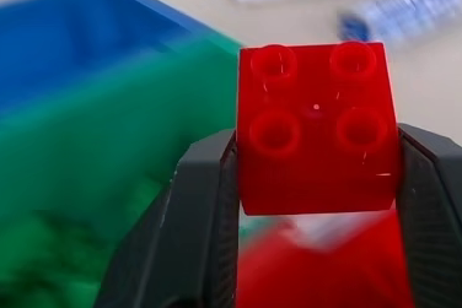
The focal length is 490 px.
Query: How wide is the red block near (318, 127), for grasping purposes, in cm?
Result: Approximately 3.0 cm.
